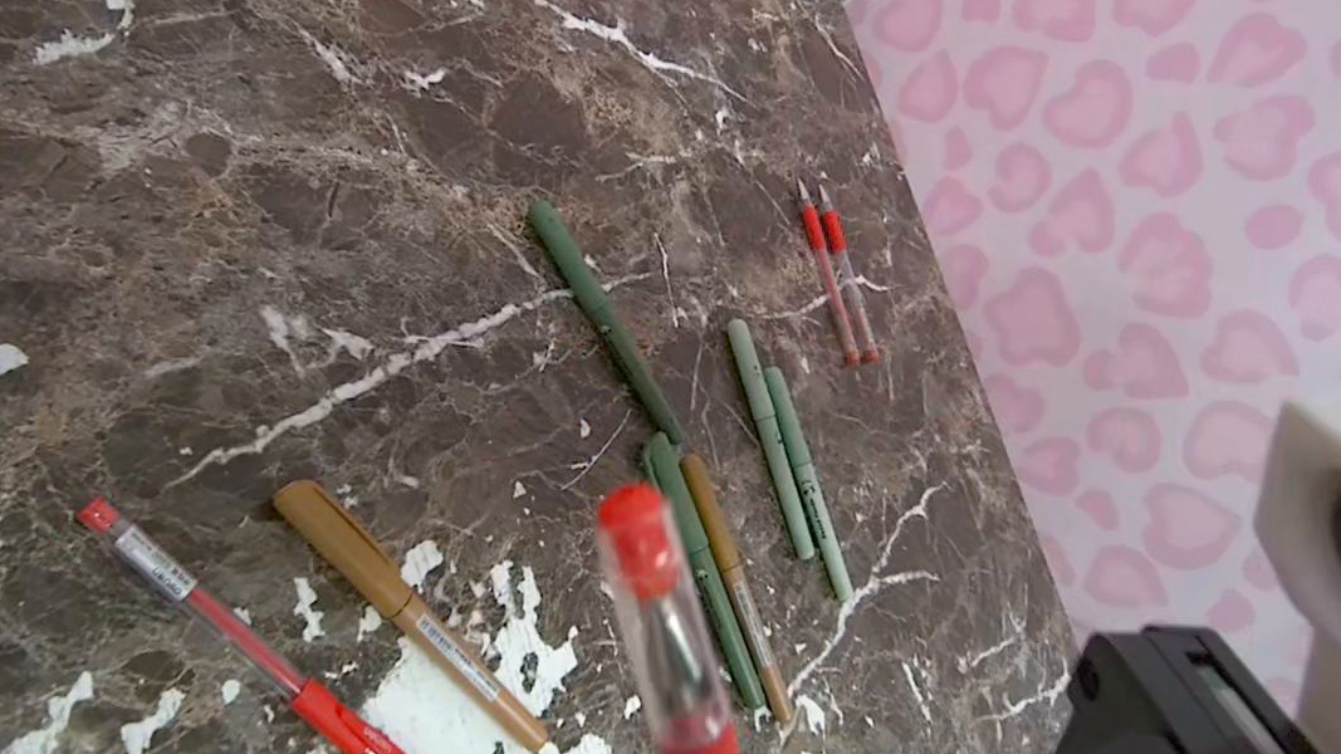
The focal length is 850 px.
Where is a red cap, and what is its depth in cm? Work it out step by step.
Pixel: (634, 524)
Edge pixels: (621, 489), (668, 590)
Size in pixels = √((668 − 621)² + (590 − 489)²) = 111 px
True size ≈ 1.3 cm
Distance = focal length × true size ÷ size in pixels = 850 × 1.3 ÷ 111 = 10.0 cm
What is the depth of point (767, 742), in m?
0.433
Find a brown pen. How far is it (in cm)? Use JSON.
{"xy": [693, 461], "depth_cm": 44.4}
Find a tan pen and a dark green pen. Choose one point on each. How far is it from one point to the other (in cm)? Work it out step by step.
Tan pen: pixel (323, 524), depth ≈ 29.4 cm
Dark green pen: pixel (558, 241), depth ≈ 42.6 cm
Offset across the image ≈ 13.0 cm
Depth offset = 42.6 − 29.4 = 13.2 cm
Total distance = √(offset across the image² + depth offset²) = √(13.0² + 13.2²) = 18.5 cm
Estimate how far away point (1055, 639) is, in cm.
72.1
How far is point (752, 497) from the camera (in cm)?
48.6
